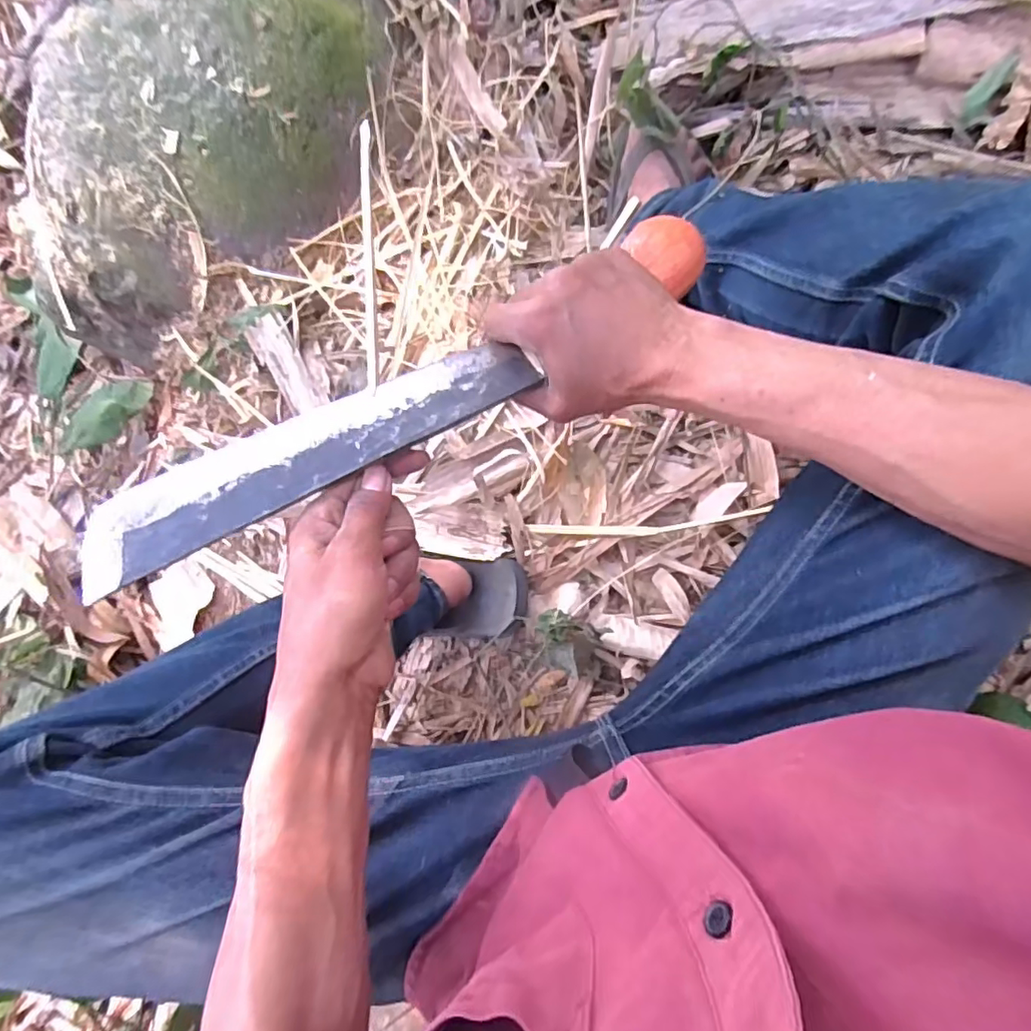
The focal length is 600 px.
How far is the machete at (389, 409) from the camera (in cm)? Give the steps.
Edge pixels: (82, 567), (704, 244)
Actual size: about 38.7 cm
Size in the image = sqrt((704 - 82)^2 + (567 - 244)^2) = 701 px
Depth = focal length * actual size / size in the image = 600 * 38.7 / 701 = 33.1 cm
